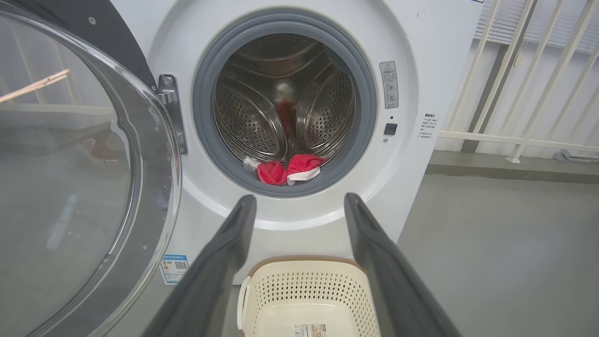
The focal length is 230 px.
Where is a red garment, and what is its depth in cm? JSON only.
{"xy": [271, 171], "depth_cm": 51.0}
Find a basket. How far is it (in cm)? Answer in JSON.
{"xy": [304, 298], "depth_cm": 58.2}
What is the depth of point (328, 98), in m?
0.74
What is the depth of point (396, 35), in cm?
36.4
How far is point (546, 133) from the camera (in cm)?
143.7
